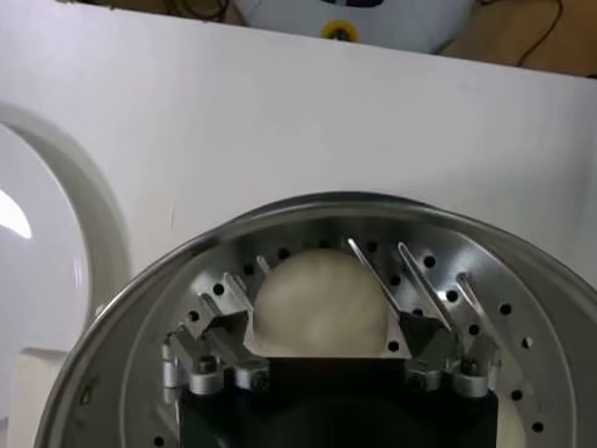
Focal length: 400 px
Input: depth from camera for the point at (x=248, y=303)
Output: Looks like 242 mm.
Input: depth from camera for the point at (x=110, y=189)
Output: Looks like 391 mm.
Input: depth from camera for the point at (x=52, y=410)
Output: Looks like 176 mm.
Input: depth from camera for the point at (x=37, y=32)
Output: Looks like 379 mm.
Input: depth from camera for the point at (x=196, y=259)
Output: Looks like 231 mm.
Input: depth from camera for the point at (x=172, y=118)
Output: Looks like 381 mm.
